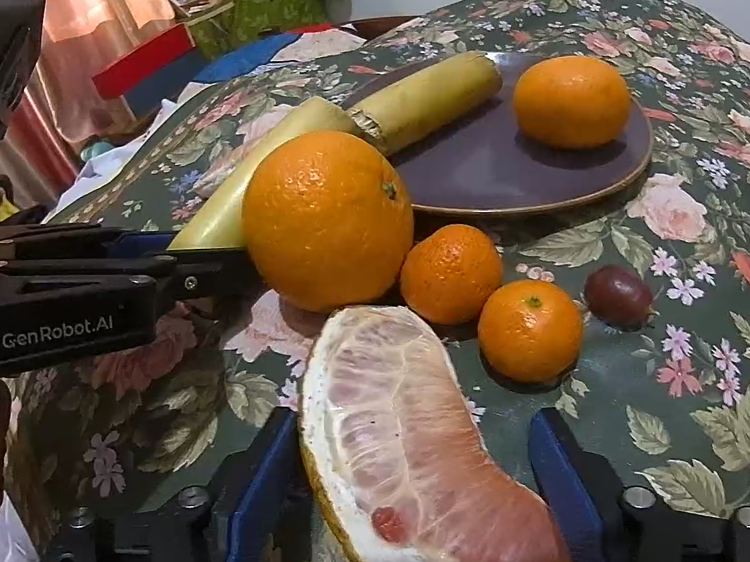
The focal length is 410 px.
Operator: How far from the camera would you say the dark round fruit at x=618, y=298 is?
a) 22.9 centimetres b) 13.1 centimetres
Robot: b)
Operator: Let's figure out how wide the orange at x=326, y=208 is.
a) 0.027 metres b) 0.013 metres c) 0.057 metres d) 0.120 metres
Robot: c)
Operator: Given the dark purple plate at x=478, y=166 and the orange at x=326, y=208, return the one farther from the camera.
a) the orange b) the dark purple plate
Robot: b)
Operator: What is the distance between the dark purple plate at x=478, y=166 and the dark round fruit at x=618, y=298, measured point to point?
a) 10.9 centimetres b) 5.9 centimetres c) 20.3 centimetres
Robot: a)
